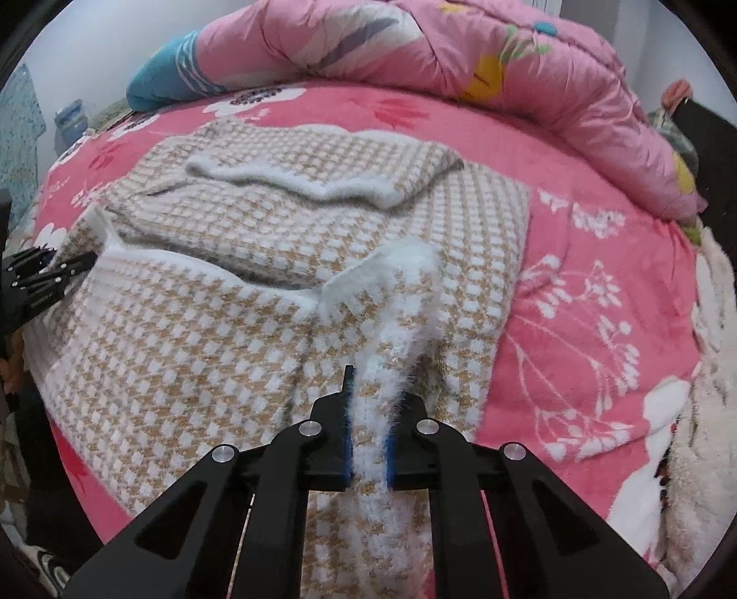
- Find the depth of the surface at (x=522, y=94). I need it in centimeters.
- Approx. 35.5 centimeters.
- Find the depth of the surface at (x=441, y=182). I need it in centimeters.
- Approx. 21.6 centimeters.
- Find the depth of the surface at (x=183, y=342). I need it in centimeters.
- Approx. 13.7 centimeters.
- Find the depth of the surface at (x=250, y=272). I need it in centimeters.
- Approx. 15.7 centimeters.
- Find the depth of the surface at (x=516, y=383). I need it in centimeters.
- Approx. 15.0 centimeters.
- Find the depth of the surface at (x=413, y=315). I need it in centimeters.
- Approx. 8.8 centimeters.
